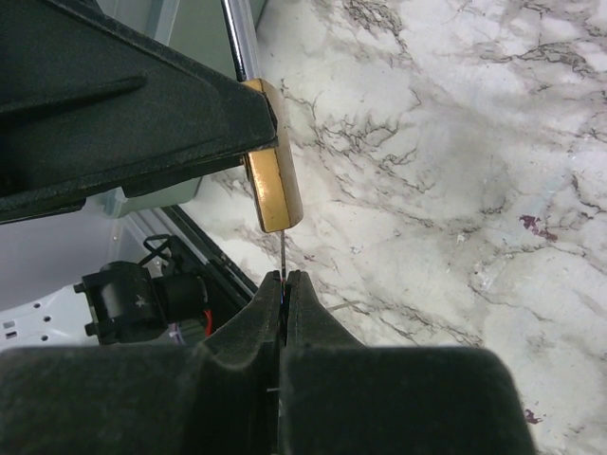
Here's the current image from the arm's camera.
is the surface at <167, 61> nearer to camera compared to the surface at <21, 234>
1) No
2) Yes
2) Yes

Estimate the camera's range to the surface at <204, 258>.
1) 50.4 centimeters
2) 84.2 centimeters
3) 235.2 centimeters
4) 140.7 centimeters
1) 50.4 centimeters

For this photo, is the surface at <285, 14> or the surface at <174, 122> closer to the camera?
1) the surface at <285, 14>
2) the surface at <174, 122>
2) the surface at <174, 122>

How far do you reckon the surface at <285, 14> is from the surface at <174, 122>?
1) 33.4 centimeters
2) 16.2 centimeters
3) 68.9 centimeters
1) 33.4 centimeters

i need the depth for the surface at <258, 266>
1) 339.3 centimeters
2) 170.9 centimeters
3) 43.3 centimeters
4) 86.0 centimeters
3) 43.3 centimeters

how far between the surface at <349, 147> and the surface at <204, 258>
1) 85.9 centimeters
2) 48.0 centimeters
3) 26.8 centimeters
4) 15.0 centimeters
3) 26.8 centimeters

I'd like the distance from the camera to the surface at <349, 147>.
1) 33.7 centimeters
2) 16.0 centimeters
1) 33.7 centimeters

